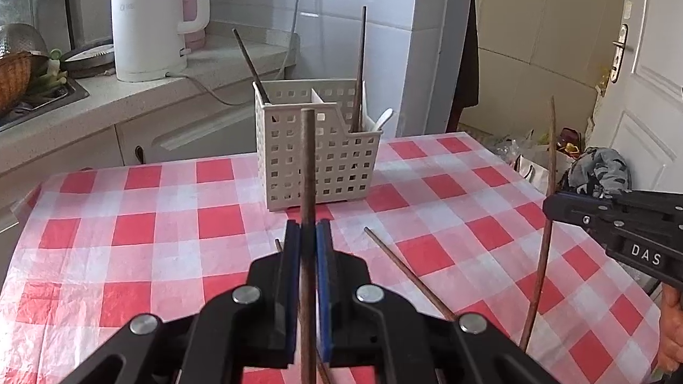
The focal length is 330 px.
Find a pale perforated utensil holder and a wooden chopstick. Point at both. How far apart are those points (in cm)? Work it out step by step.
Pale perforated utensil holder: at (343, 155), depth ~ 40.3 cm
Wooden chopstick: at (433, 298), depth ~ 30.2 cm
Offset across the image ~ 17.1 cm
Depth offset = 40.3 - 30.2 = 10.1 cm
Straight-line distance = sqrt(offset across the image**2 + depth offset**2) = sqrt(17.1**2 + 10.1**2) = 19.9 cm
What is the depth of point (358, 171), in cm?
42.1
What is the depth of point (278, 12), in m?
0.781
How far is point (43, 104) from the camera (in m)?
0.456
